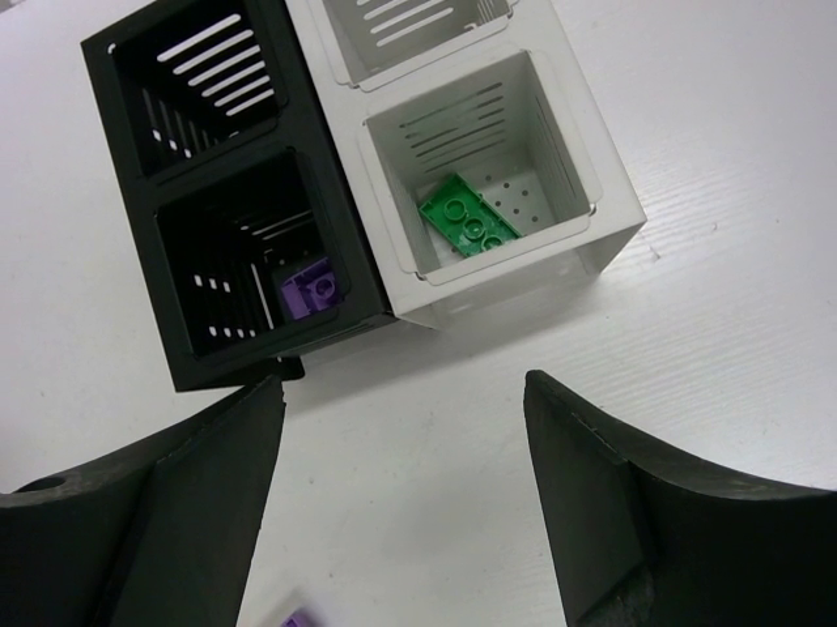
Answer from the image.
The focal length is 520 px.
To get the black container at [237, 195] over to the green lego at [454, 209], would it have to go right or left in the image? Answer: Right.
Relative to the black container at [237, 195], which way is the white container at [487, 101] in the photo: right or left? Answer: Right.
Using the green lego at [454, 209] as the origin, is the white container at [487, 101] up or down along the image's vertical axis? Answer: Up.
